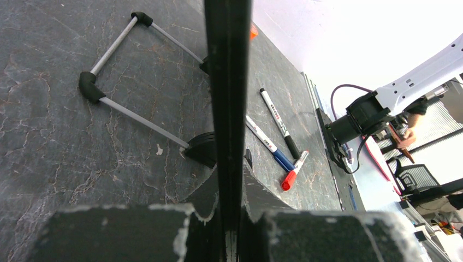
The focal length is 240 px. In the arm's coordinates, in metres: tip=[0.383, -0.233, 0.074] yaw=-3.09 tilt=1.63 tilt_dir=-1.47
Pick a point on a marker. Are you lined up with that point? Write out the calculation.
Marker: pixel (295, 151)
Going straight down, the gripper lands at: (175, 201)
Error right in the image ~ 0.200 m
Error up in the image ~ 0.160 m
Image right, in the arm's axes = (cos(yaw), sin(yaw)) = (cos(-3.09), sin(-3.09)) = (-0.999, -0.052)
Image up, in the arm's axes = (-sin(yaw), cos(yaw)) = (0.052, -0.999)
Move = error right * image right + error up * image up = 0.200 * (-0.999, -0.052) + 0.160 * (0.052, -0.999) = (-0.191, -0.170) m
New position = tip + move = (0.383, -0.233) + (-0.191, -0.170) = (0.192, -0.403) m
Distance to move = sqrt((-0.191)**2 + (-0.170)**2) = 0.256 m
Lined up (within 0.02 m)? 0.256 >= 0.02, so no
